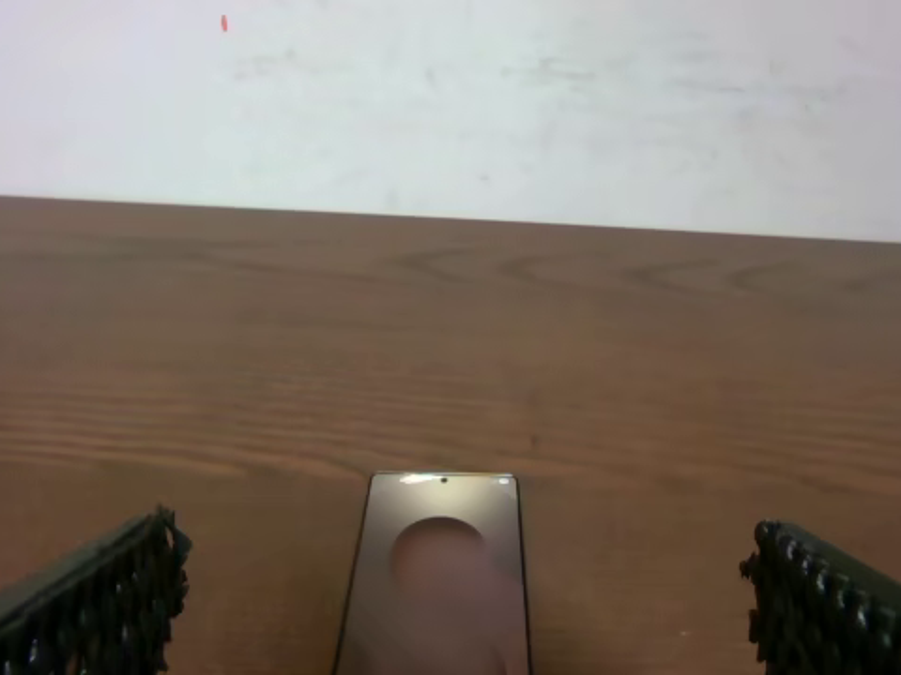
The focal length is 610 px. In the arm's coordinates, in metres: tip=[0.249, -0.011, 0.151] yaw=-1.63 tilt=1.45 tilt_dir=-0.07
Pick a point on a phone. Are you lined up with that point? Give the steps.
Phone: pixel (442, 584)
Going straight down, the gripper lands: below the picture
Error right in the picture ~ -0.004 m
Error up in the picture ~ 0.107 m
Picture right, in the arm's axes = (cos(yaw), sin(yaw)) = (cos(-1.63), sin(-1.63)) = (-0.059, -0.998)
Picture up, in the arm's axes = (-sin(yaw), cos(yaw)) = (0.998, -0.059)
Move = error right * picture right + error up * picture up = -0.004 * (-0.059, -0.998) + 0.107 * (0.998, -0.059) = (0.107, -0.002) m
Goal = tip + move = (0.249, -0.011) + (0.107, -0.002) = (0.356, -0.013) m
Distance to move = sqrt(0.107**2 + (-0.002)**2) = 0.107 m
Lined up (within 0.02 m)? 0.107 >= 0.02, so no
